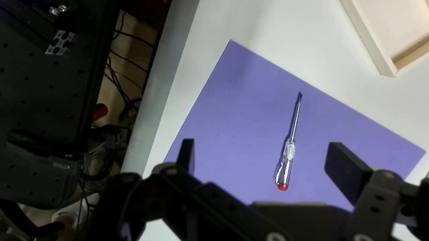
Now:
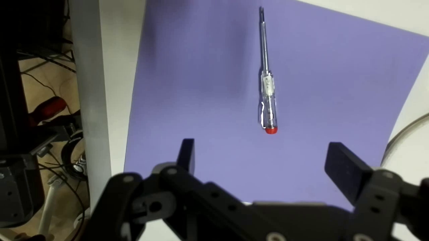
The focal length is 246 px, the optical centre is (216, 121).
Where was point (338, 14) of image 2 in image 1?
[357, 114]
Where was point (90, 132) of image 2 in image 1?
[134, 147]
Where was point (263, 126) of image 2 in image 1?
[277, 182]
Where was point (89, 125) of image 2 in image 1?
[136, 141]
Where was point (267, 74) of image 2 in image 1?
[292, 143]
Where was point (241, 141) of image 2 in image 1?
[255, 190]
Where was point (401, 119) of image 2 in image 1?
hidden
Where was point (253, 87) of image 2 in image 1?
[277, 149]
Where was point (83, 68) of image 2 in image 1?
[150, 97]
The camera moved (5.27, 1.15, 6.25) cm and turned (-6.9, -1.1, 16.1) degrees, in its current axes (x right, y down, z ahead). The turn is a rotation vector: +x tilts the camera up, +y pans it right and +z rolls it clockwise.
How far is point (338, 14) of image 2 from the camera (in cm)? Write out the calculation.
Match in image 1: (357, 114)
Lens distortion: small
Without the rotation = (357, 114) rotated by (6.9, 1.1, -16.1) degrees = (354, 43)
Disparity in y = 43 - 14 = 29 px
Pixels from centre = 43 - 121 = -78 px
Depth = (focal length * move down - pixels from centre * move ahead) / disparity = (246 * 1.15 - (-78) * 6.25) / 29 = (282.9 - (-487.5)) / 29 = 770.4 / 29 = 26.6 cm
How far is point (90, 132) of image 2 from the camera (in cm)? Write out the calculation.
Match in image 1: (134, 147)
Lens distortion: small
Without the rotation = (134, 147) rotated by (6.9, 1.1, -16.1) degrees = (146, 138)
Disparity in x = 146 - 90 = 56 px
Pixels from centre = 146 - 216 = -70 px
Depth = (focal length * move right - pixels from centre * move ahead) / disparity = (246 * 5.27 - (-70) * 6.25) / 56 = (1296.42 - (-437.5)) / 56 = 1733.92 / 56 = 31.0 cm
